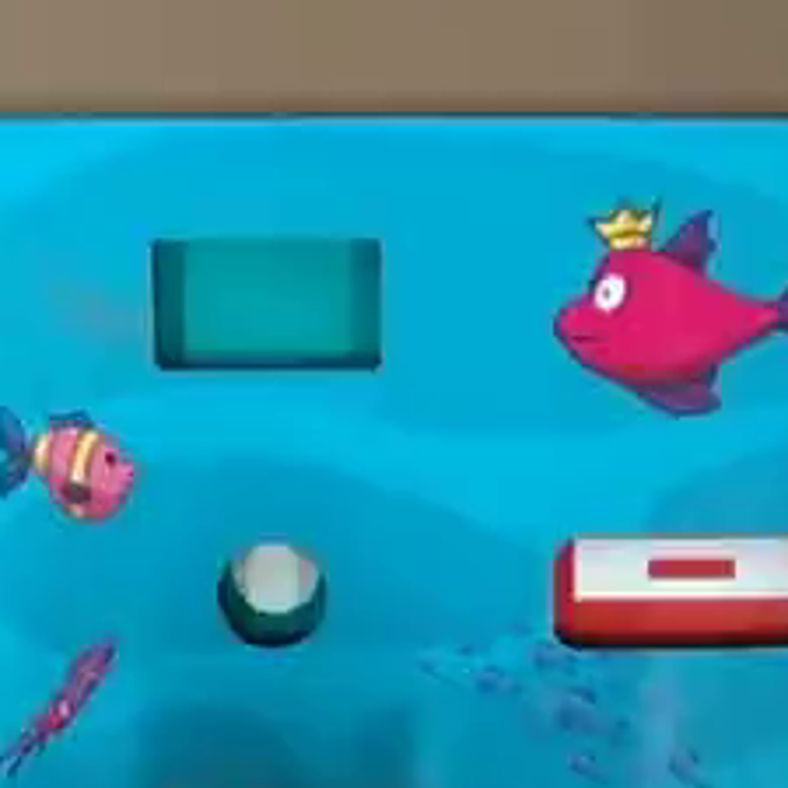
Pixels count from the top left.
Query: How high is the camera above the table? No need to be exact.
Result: Approx. 0.16 m
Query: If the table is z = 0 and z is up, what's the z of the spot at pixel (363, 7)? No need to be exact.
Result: Approx. 0.00 m
